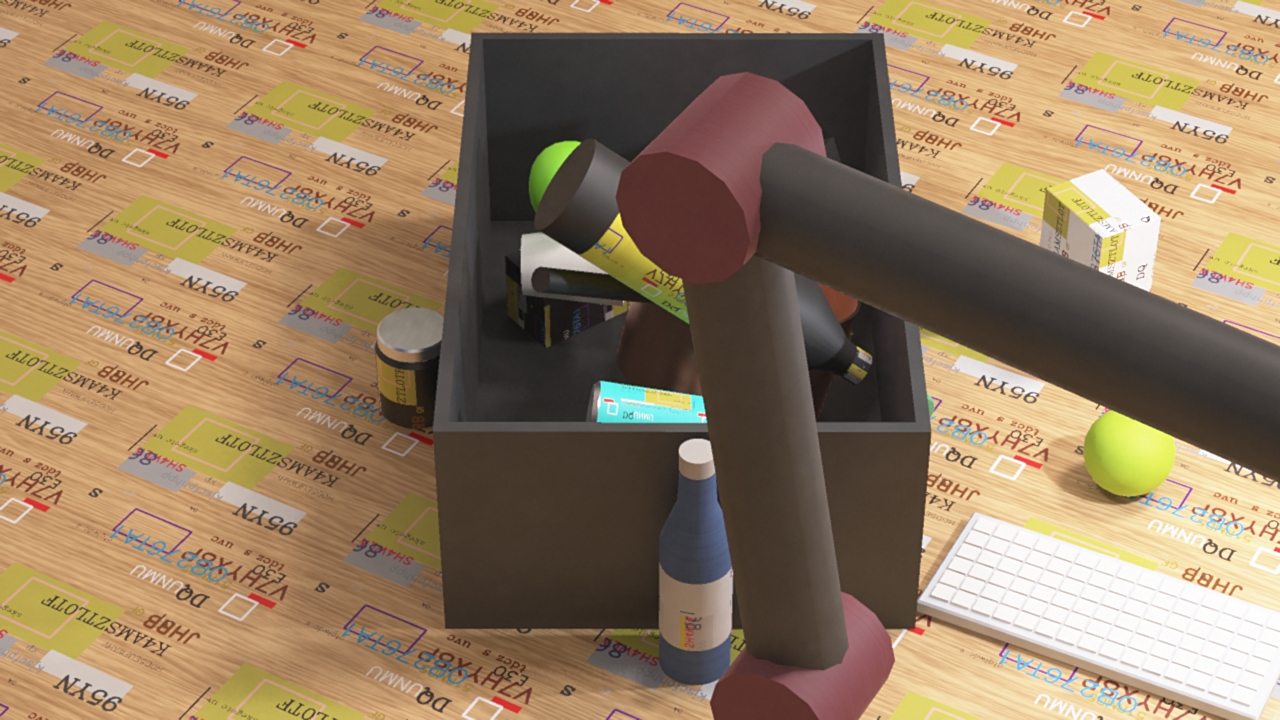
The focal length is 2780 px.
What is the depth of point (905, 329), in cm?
233.0
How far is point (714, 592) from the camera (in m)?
2.25
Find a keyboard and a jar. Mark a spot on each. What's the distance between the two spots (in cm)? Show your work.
Keyboard: at (1108, 617), depth ~ 235.0 cm
Jar: at (409, 366), depth ~ 252.0 cm
Offset in the image plane ~ 64.2 cm
Depth offset = 252.0 - 235.0 = 17.0 cm
Straight-line distance = sqrt(offset in the image plane**2 + depth offset**2) = sqrt(64.2**2 + 17.0**2) = 66.4 cm
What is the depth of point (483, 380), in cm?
262.2
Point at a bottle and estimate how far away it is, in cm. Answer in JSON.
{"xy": [695, 576], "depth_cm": 223.5}
